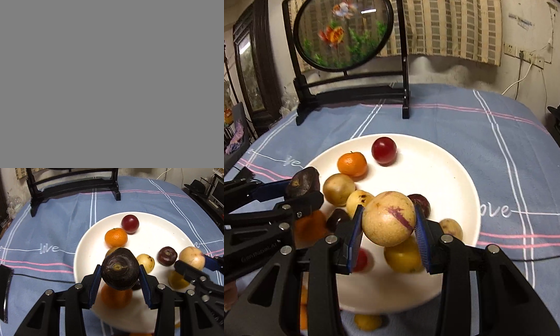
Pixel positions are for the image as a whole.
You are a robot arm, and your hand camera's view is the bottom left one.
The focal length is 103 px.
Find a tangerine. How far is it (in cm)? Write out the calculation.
Location: (115, 238)
Edges: (104, 238), (127, 236)
Size in the image = sqrt((127 - 104)^2 + (238 - 236)^2) = 23 px
Physical size: about 4.3 cm
Distance = focal length * physical size / size in the image = 103 * 4.3 / 23 = 19.3 cm
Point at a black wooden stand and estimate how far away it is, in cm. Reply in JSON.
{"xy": [72, 182], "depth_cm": 32.2}
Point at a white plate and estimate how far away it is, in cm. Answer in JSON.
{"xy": [161, 228], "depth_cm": 24.8}
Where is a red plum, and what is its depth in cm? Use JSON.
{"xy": [130, 224], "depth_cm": 21.8}
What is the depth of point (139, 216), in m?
0.254
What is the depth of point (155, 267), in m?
0.193
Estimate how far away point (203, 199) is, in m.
0.755
